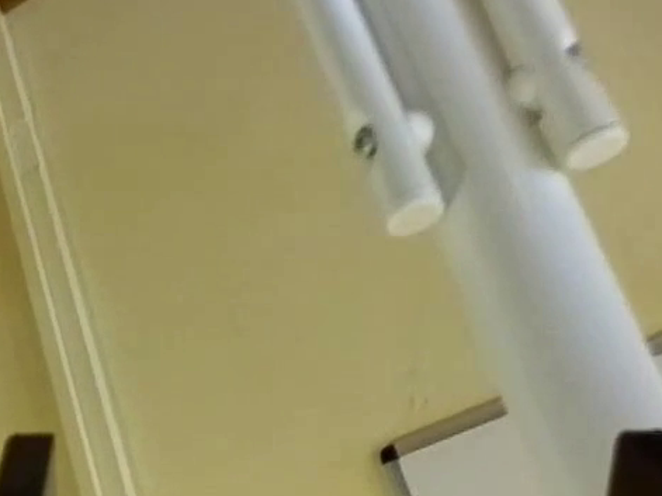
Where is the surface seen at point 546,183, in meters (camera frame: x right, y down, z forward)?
(0.055, -0.016, 0.289)

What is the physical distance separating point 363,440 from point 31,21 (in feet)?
2.696

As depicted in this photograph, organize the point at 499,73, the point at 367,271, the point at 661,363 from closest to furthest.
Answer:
the point at 499,73 → the point at 661,363 → the point at 367,271

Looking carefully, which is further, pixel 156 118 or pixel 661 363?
pixel 156 118

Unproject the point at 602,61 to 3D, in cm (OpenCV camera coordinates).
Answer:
(29.8, -20.8, 127.1)

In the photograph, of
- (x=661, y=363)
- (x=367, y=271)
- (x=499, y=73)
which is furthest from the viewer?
(x=367, y=271)

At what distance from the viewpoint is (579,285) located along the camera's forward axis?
0.276 meters

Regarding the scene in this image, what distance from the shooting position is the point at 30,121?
4.861 feet

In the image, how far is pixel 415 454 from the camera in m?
1.189

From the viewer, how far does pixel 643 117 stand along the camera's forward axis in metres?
1.235

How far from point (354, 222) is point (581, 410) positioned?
1.048m

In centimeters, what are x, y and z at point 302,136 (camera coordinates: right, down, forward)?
(-4.0, -14.2, 136.6)

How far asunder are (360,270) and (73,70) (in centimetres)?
54.2

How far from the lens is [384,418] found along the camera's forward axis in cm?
121.5

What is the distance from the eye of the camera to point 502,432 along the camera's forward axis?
1.178m

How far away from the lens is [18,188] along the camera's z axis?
54.97 inches

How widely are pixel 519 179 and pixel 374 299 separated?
3.227 feet

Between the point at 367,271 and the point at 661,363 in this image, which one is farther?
the point at 367,271

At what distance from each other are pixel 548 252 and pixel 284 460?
984 millimetres

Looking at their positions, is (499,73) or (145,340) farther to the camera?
(145,340)

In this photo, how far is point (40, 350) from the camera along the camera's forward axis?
4.508 ft

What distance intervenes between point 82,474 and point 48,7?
28.42 inches

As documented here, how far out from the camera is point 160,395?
129.1 cm
